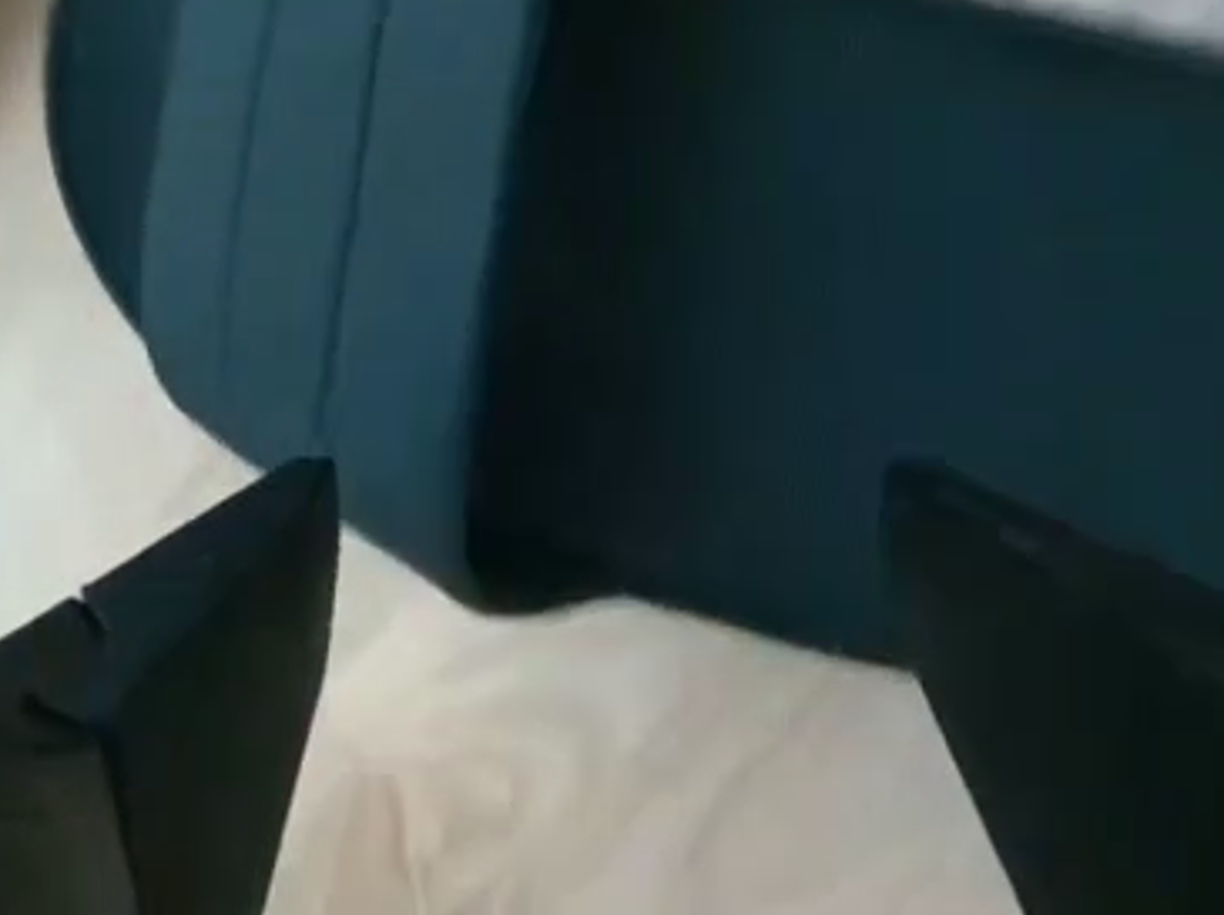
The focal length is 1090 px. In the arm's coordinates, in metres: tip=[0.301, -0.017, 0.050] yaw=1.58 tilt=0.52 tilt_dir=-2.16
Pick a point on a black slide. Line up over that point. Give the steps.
Black slide: pixel (789, 320)
Where the gripper would land: (737, 447)
Gap right in the image ≈ 0.007 m
Gap up in the image ≈ 0.018 m
Image right, in the arm's axes = (cos(yaw), sin(yaw)) = (cos(1.58), sin(1.58)) = (-0.009, 1.000)
Image up, in the arm's axes = (-sin(yaw), cos(yaw)) = (-1.000, -0.009)
Move = gap right * image right + gap up * image up = 0.007 * (-0.009, 1.000) + 0.018 * (-1.000, -0.009) = (-0.018, 0.007) m
Goal = tip + move = (0.301, -0.017) + (-0.018, 0.007) = (0.283, -0.010) m
Distance to move = sqrt((-0.018)^2 + 0.007^2) = 0.019 m
Lined up before the move (within 0.02 m)? 0.019 < 0.02, so yes
